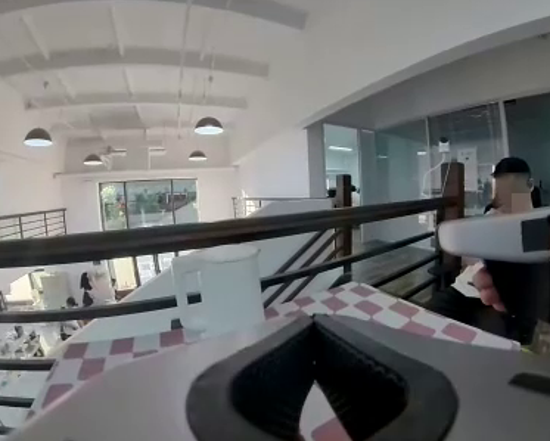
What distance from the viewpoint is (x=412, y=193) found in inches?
146.26

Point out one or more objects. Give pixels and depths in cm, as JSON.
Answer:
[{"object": "kettle", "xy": [218, 292], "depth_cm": 47.0}]

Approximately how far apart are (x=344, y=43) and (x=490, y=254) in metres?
2.969

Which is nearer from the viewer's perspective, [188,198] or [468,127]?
[468,127]

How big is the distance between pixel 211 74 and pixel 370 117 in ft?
10.884

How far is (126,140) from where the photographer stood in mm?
5774

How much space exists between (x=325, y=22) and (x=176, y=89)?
3.768 m

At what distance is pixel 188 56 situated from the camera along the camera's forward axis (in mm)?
3521

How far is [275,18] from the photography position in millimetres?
2573

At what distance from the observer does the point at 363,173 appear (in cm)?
425.1

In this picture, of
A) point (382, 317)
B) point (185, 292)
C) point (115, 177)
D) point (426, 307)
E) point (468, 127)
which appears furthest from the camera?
point (115, 177)

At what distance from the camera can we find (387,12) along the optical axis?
144.5cm

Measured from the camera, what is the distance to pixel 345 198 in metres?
2.642

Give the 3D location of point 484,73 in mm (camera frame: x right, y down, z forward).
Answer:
(2801, -1995, 1839)

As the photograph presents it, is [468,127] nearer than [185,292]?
No

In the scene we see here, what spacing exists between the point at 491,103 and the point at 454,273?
9.527 ft

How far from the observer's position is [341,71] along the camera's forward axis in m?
2.215

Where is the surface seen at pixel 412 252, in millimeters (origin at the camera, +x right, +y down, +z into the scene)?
(2373, 609, 3440)
